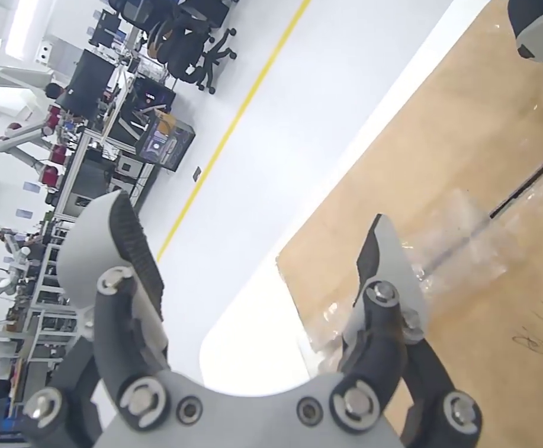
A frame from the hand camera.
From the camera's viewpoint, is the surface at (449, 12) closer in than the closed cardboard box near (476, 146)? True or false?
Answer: false
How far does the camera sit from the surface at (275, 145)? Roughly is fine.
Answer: It's about 172 cm away.
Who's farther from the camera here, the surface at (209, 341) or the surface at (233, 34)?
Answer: It's the surface at (233, 34).
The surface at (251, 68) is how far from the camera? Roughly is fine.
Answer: Close to 222 cm.
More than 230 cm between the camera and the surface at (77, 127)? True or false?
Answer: true
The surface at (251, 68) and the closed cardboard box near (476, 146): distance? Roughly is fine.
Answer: Somewhere around 236 cm.
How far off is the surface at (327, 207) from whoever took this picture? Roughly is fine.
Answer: That's 30 cm.
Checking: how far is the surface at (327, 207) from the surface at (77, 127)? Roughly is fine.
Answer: It's about 358 cm.
